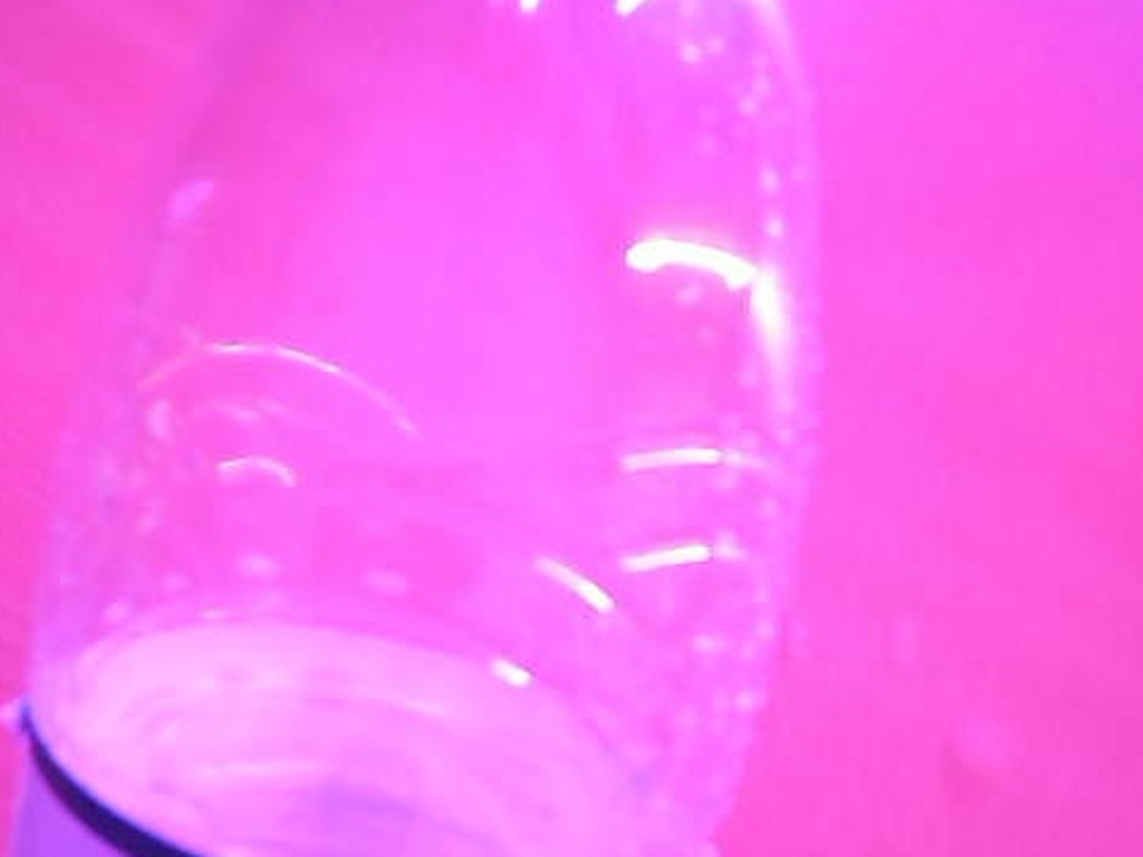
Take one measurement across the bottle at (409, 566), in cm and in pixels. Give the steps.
Actual span: about 14.6 cm
Edges: (55, 530), (776, 605)
Span in pixels = sqrt((776 - 55)^2 + (605 - 530)^2) = 725 px
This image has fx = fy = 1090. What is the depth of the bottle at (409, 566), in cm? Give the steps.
Depth = focal length * actual span / span in pixels = 1090 * 14.6 / 725 = 22.0 cm
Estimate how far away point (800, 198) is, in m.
0.21
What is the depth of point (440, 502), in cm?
21.8
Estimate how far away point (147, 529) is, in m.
0.23
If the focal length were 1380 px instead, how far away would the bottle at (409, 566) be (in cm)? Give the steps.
Depth = focal length * actual span / span in pixels = 1380 * 14.6 / 725 = 27.8 cm
